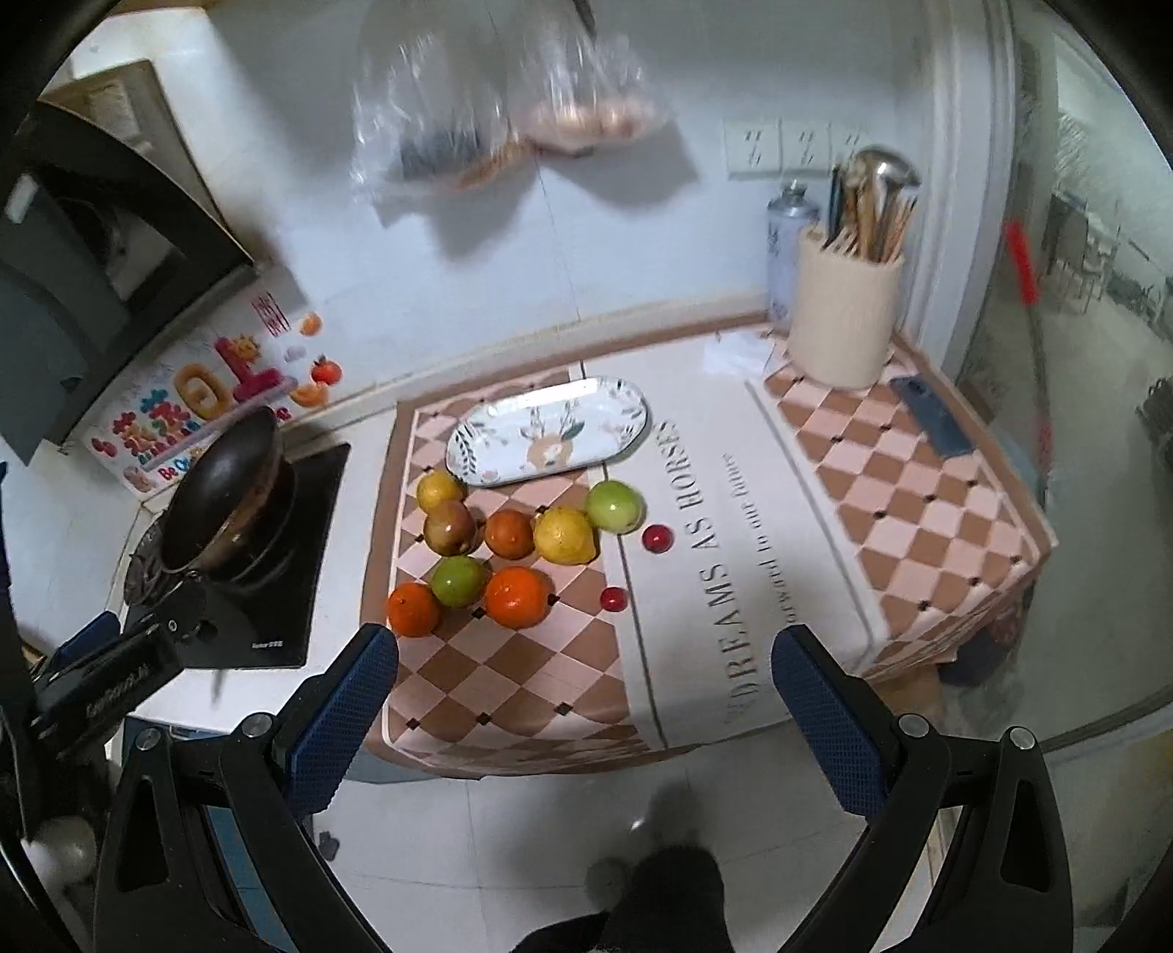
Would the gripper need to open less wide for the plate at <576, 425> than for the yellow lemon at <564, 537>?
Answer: no
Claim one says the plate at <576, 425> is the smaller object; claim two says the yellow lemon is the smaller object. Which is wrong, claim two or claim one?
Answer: claim one
